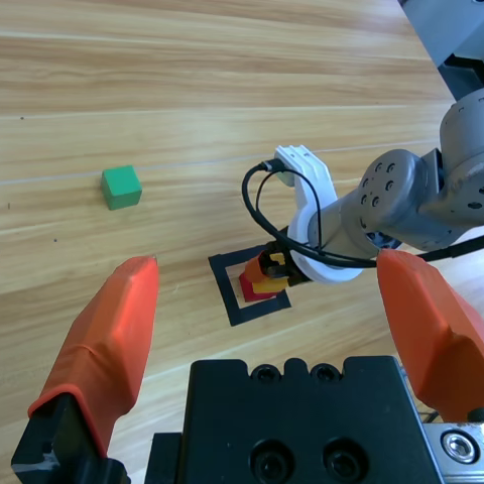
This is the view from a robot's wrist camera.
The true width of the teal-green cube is 2 inches.
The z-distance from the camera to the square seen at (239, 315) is 22 inches.
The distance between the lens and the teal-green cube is 20 inches.
